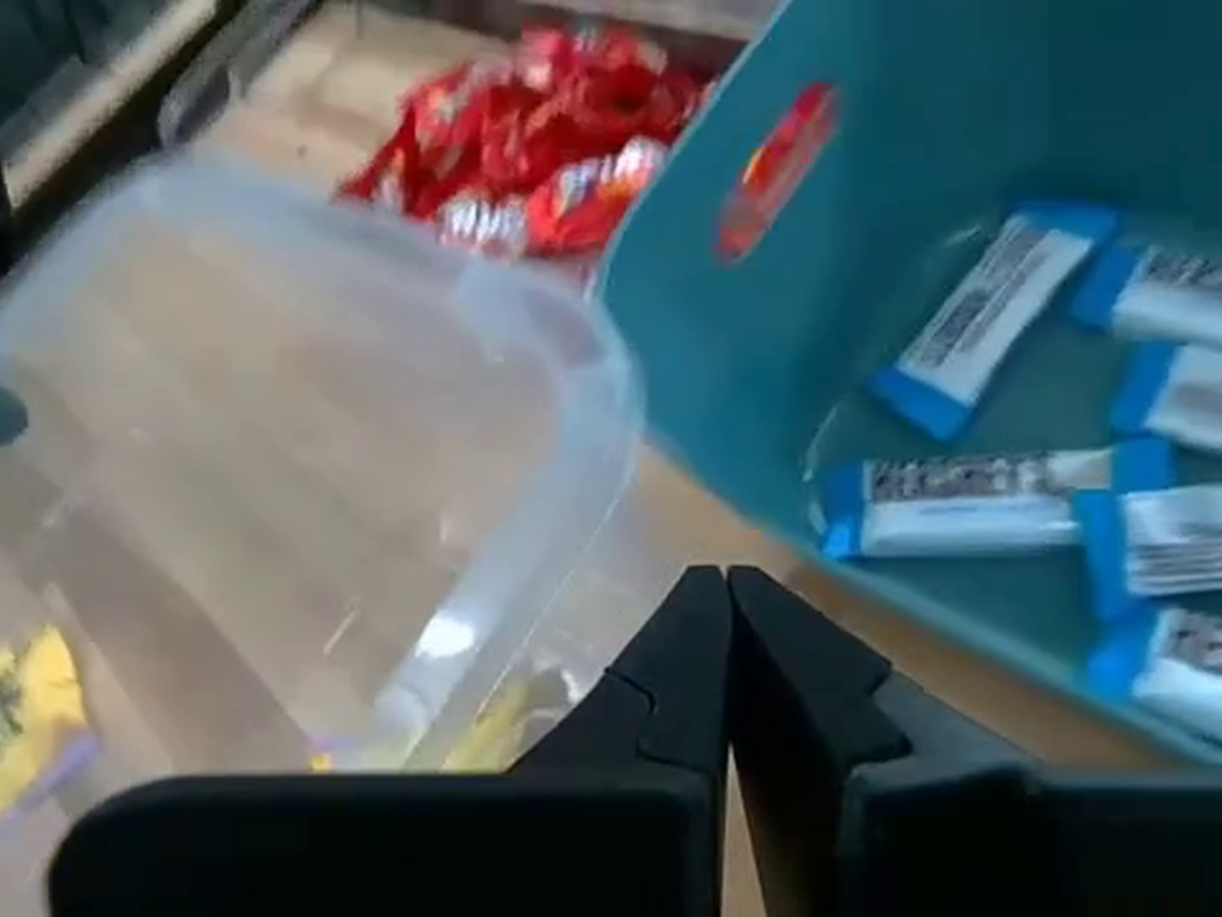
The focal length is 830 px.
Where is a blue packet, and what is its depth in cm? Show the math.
Position in the image: (930, 385)
Opposite edges: (904, 416), (1088, 205)
Size in pixels = √((1088 - 904)² + (416 - 205)²) = 280 px
True size ≈ 9.6 cm
Distance = focal length · true size / size in pixels = 830 · 9.6 / 280 = 28.5 cm
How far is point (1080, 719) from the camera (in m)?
0.22
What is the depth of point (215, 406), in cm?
40.2
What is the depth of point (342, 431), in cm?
36.2
